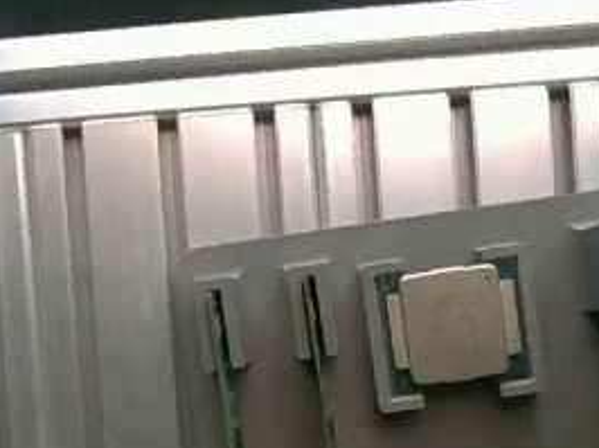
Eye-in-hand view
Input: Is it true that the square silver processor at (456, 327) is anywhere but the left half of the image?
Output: yes
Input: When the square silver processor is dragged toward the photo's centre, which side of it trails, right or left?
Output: right
